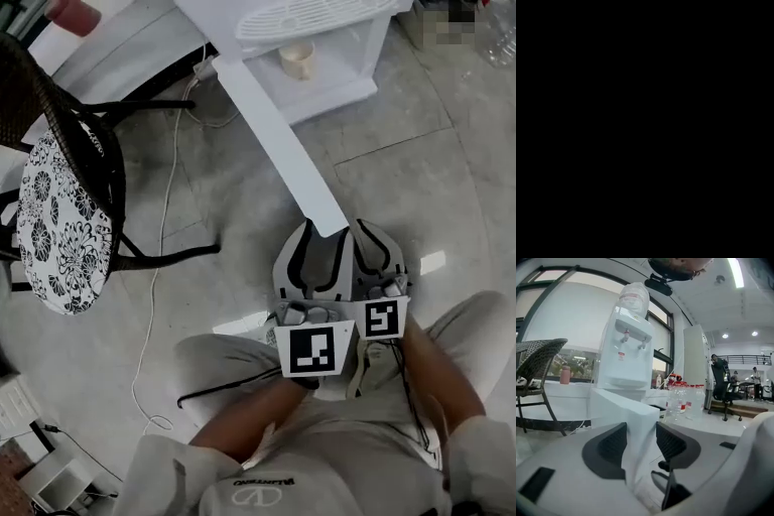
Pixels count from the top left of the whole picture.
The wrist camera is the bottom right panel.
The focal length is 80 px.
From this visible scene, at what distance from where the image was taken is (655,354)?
1.337 meters

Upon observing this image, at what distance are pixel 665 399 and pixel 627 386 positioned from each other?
3.027 ft

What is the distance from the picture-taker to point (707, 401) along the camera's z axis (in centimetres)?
141.8

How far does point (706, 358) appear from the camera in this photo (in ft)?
4.075

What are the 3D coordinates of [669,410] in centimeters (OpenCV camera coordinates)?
(31.4, 28.7, 91.8)

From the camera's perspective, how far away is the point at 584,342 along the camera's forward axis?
0.663 metres

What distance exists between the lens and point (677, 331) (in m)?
1.547

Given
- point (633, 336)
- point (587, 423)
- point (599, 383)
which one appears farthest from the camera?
point (587, 423)

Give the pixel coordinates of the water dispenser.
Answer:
(628,354)

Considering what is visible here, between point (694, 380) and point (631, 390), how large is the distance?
1371mm

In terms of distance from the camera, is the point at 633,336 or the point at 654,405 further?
the point at 654,405

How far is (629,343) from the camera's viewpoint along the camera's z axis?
375 mm

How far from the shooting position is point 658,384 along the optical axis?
105.9 cm

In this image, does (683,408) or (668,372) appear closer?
(683,408)

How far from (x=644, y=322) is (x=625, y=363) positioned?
0.294 metres

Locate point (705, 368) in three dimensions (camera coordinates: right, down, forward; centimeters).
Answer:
(112.5, -33.3, 119.4)

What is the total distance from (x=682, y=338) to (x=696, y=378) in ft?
3.093

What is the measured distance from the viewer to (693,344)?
1.304 metres
